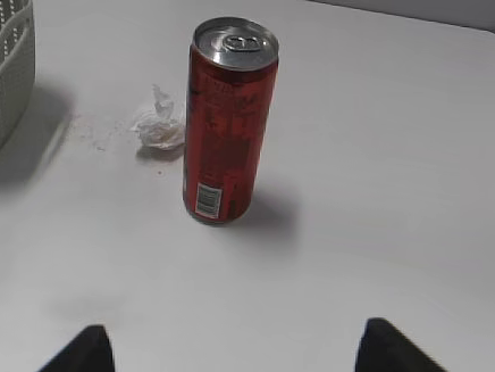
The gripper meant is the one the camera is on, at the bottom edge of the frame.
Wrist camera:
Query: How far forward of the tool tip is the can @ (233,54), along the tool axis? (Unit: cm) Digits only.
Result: 25.7
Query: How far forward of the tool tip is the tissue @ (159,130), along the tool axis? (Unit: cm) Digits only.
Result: 36.1
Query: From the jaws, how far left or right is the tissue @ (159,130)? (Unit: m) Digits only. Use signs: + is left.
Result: +0.058
